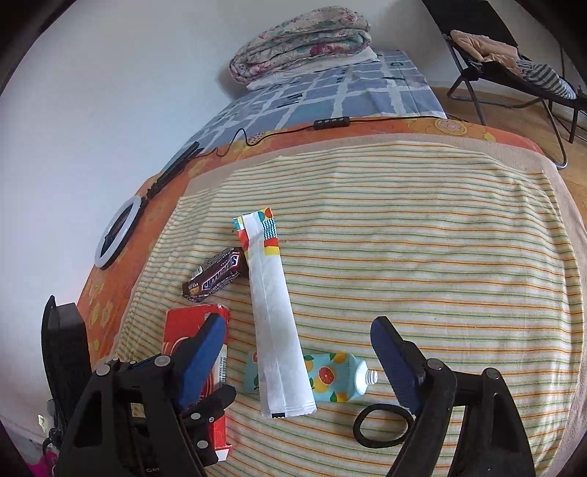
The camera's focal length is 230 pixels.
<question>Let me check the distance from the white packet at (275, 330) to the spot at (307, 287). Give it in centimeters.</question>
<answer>4.9 cm.</answer>
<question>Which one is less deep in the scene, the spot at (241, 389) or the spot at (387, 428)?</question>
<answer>The spot at (387, 428).</answer>
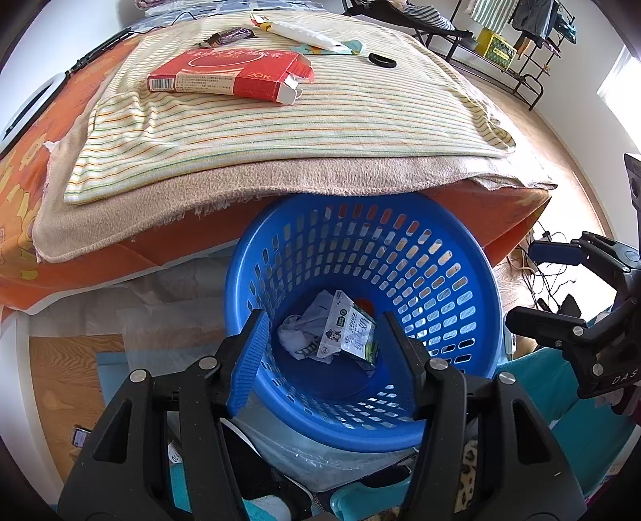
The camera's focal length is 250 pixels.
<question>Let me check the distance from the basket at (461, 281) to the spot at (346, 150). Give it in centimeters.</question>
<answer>19.4 cm.</answer>
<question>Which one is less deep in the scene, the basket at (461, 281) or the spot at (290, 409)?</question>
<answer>The spot at (290, 409).</answer>
